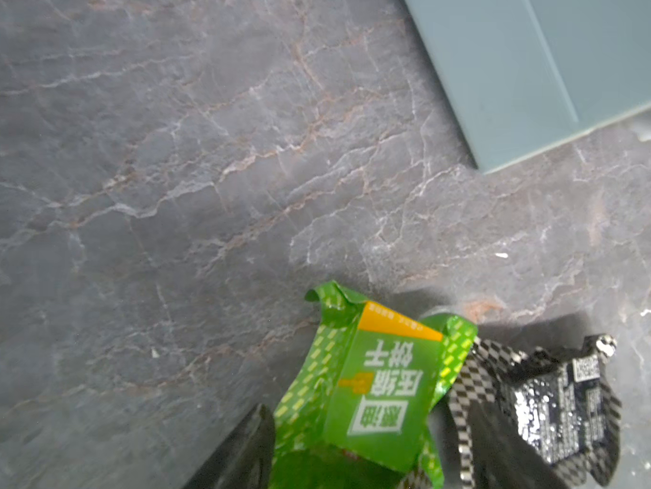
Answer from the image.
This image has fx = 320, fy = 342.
Where along the depth axis is the point at [111, 78], counting from the camera?
4.6 inches
how far away is the point at [368, 238] from the camera in this shot
4.9 inches
Of the point at [386, 410] and the point at [627, 128], which one is farther from the camera?
the point at [627, 128]
What depth does the camera see the point at [603, 430] at?
4.5 inches
Give the depth of the point at [623, 336] relative to the camera.
5.4 inches
